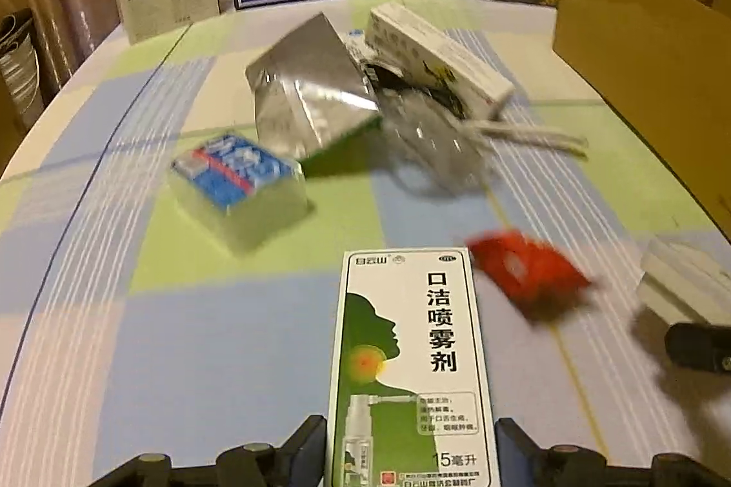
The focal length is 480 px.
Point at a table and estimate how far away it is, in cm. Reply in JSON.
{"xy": [99, 311], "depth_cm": 22.5}
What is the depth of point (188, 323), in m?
0.22
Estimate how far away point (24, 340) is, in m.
0.21
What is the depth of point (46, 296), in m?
0.23
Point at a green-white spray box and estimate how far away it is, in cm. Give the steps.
Position in the image: (413, 384)
Endpoints: (329, 392), (488, 388)
Size in pixels = √((488 - 329)² + (392 - 388)²) = 159 px
Real size ≈ 5.3 cm
Distance from the camera = focal length · real size / size in pixels = 480 · 5.3 / 159 = 16.0 cm
